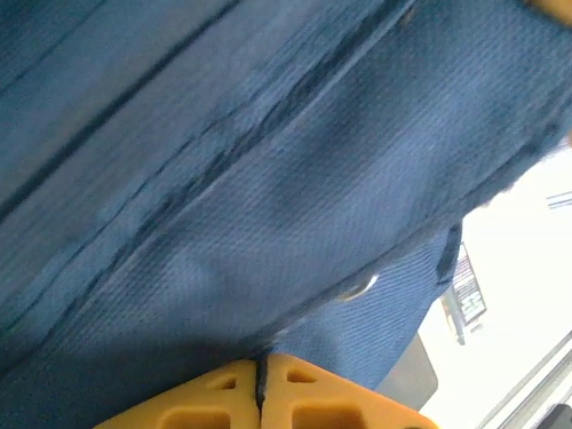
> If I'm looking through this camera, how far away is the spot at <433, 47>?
2.5 in
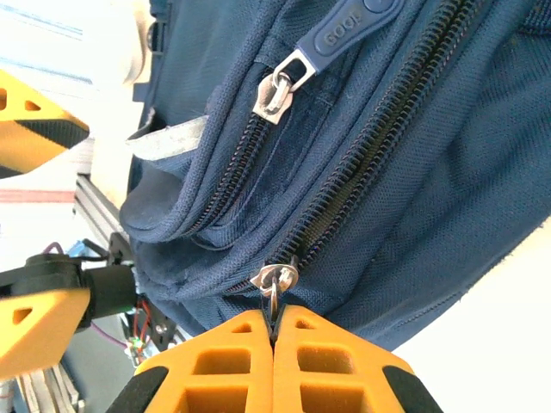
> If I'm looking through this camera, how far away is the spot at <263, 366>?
2.5 in
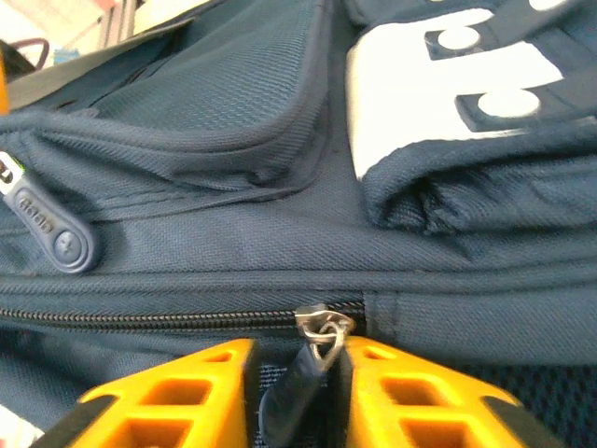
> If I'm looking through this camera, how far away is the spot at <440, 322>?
3.2 in
